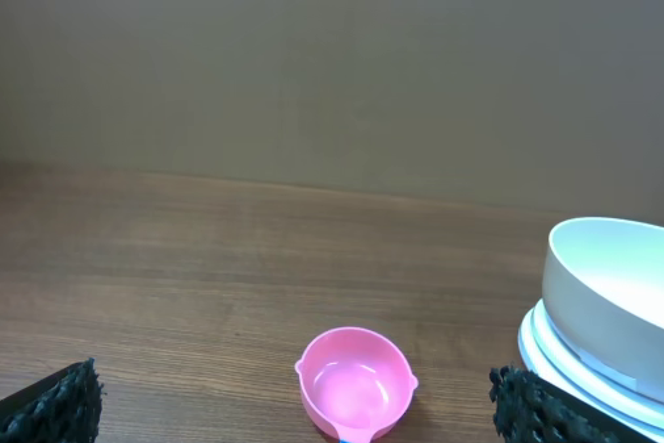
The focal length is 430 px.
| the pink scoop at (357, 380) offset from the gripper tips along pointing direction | 6.2 inches. |
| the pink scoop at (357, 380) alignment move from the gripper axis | 1.4 inches right, 6.0 inches down. |
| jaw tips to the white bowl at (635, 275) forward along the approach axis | 9.2 inches. |
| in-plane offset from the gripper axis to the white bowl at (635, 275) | 10.9 inches right, 4.4 inches down. |
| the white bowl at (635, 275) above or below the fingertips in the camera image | Above. |
